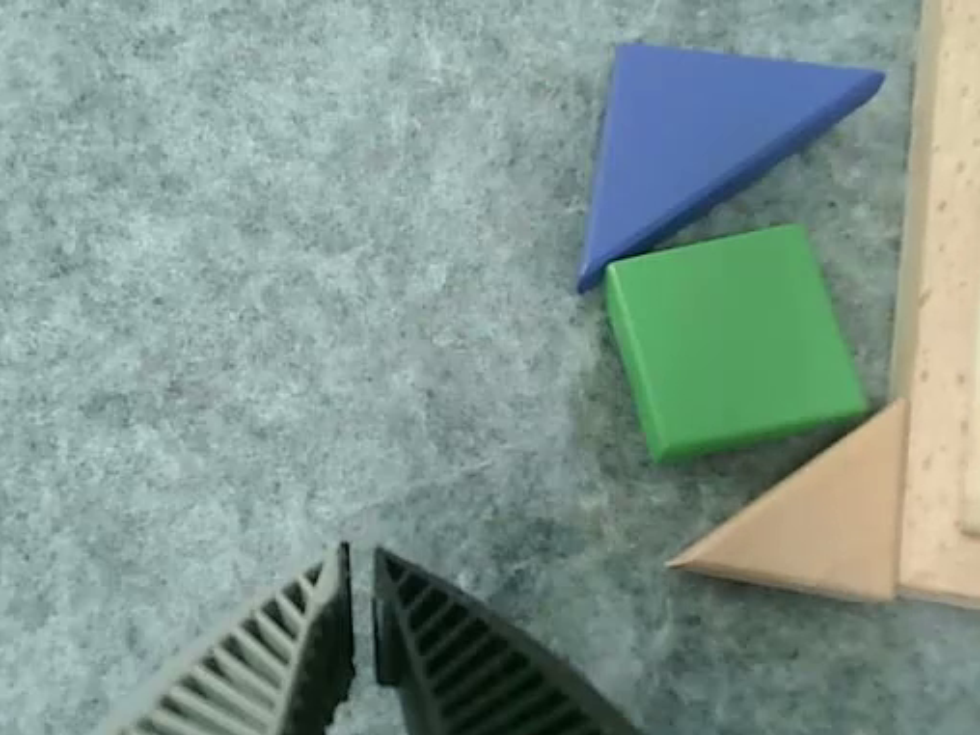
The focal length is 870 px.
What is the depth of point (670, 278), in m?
0.15
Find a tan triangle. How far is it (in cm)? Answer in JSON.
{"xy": [822, 531], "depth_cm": 13.9}
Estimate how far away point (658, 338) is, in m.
0.15
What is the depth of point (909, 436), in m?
0.14
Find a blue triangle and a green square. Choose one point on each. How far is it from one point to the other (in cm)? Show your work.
Blue triangle: pixel (707, 126), depth ≈ 15.5 cm
Green square: pixel (734, 338), depth ≈ 14.6 cm
Gap in the image plane ≈ 3.9 cm
Depth gap = 15.5 - 14.6 = 0.9 cm
Distance = √(gap in the image plane² + depth gap²) = √(3.9² + 0.9²) = 4.0 cm
